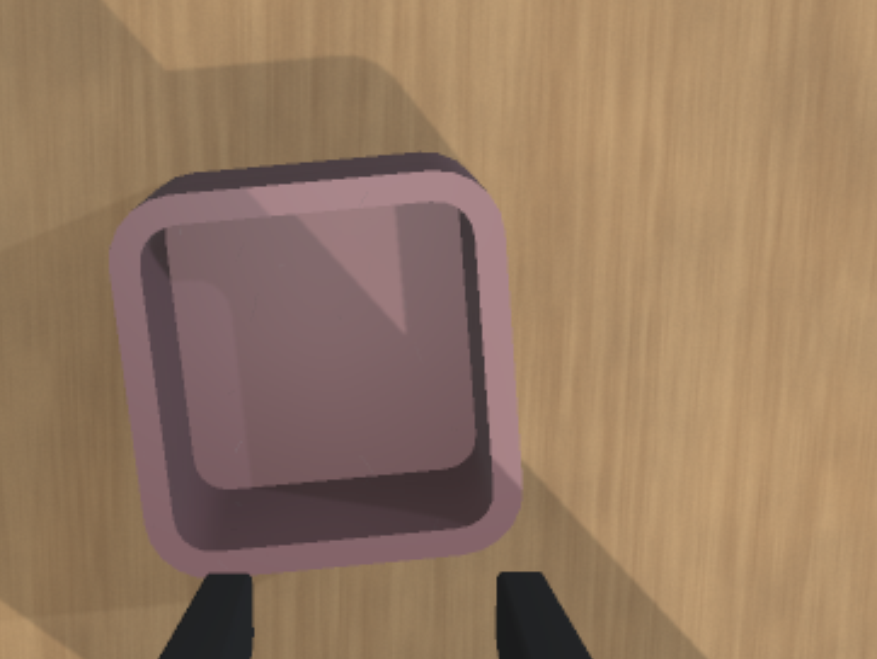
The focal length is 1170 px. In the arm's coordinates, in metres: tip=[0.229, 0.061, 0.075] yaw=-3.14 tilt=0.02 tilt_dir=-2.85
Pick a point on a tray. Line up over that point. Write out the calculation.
Tray: at (318, 364)
Spot straight below the gripper: (360, 321)
Error right in the picture ≈ -0.011 m
Error up in the picture ≈ -0.012 m
Picture right, in the arm's axes = (cos(yaw), sin(yaw)) = (cos(-3.14), sin(-3.14)) = (-1.000, -0.002)
Picture up, in the arm's axes = (-sin(yaw), cos(yaw)) = (0.002, -1.000)
Move = error right × picture right + error up × picture up = -0.011 × (-1.000, -0.002) + (-0.012) × (0.002, -1.000) = (0.011, 0.012) m
New position = tip + move = (0.229, 0.061) + (0.011, 0.012) = (0.240, 0.073) m
Length of the move = √(0.011² + 0.012²) = 0.016 m
Lined up to begin with (within 0.02 m)? 0.016 < 0.02, so yes
